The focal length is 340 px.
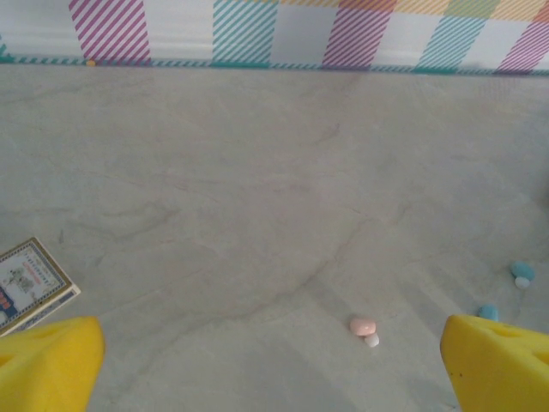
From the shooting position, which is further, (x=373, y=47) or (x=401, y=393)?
(x=373, y=47)

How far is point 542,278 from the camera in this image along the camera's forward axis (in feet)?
1.169

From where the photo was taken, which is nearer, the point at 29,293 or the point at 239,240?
the point at 29,293

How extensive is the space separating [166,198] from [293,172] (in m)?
0.143

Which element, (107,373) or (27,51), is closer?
(107,373)

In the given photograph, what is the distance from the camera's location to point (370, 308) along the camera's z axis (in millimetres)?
307

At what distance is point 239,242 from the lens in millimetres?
326

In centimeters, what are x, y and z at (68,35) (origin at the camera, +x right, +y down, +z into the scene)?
(-26.2, -22.3, 43.3)

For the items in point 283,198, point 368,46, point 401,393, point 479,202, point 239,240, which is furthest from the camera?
point 368,46

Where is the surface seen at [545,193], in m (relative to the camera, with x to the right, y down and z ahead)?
(0.361, -0.018, 0.435)

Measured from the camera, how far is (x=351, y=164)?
0.410m

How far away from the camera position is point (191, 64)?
19.49 inches

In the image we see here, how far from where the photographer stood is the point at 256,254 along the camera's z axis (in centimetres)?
32.1

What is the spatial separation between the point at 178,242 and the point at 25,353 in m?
0.248

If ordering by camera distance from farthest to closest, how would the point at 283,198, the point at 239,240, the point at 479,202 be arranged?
1. the point at 479,202
2. the point at 283,198
3. the point at 239,240

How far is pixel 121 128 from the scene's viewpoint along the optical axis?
1.268 feet

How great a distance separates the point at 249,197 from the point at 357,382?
198mm

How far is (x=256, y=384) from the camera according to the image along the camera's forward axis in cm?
25.8

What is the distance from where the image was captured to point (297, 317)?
292 mm

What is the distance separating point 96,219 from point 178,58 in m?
0.285

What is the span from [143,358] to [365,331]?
18.0 centimetres

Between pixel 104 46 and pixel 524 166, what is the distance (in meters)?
0.600

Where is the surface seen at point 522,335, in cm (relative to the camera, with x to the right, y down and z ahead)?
(5.8, 2.9, 7.6)
